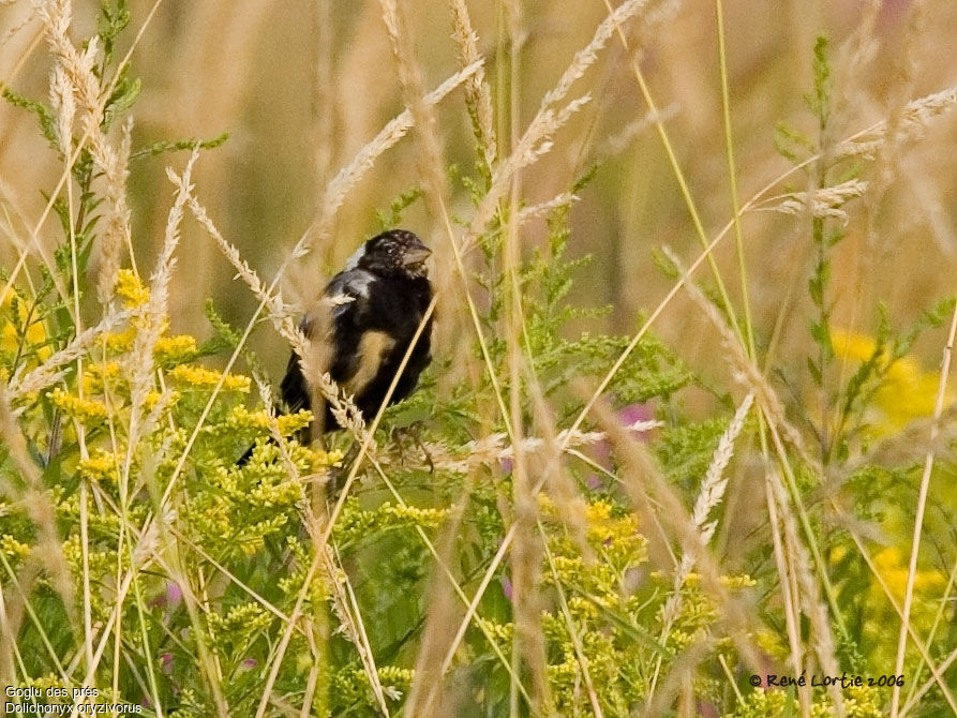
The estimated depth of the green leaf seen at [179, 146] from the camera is 1.07 m.
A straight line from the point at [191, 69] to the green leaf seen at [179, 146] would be 0.31 m long.
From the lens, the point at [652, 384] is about 1.10 m away.
